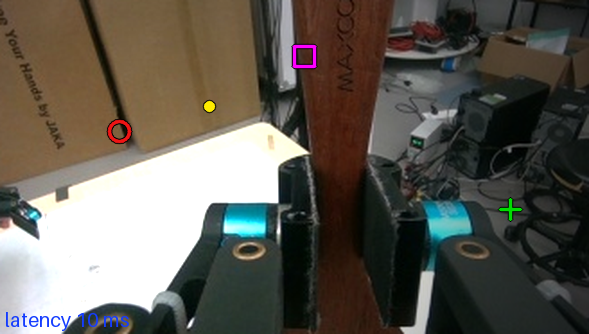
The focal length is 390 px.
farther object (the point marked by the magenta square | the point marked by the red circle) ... point marked by the red circle
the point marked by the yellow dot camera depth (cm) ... 217
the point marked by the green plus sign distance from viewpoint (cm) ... 158
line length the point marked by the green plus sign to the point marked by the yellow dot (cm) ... 156
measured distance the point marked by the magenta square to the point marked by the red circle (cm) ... 218
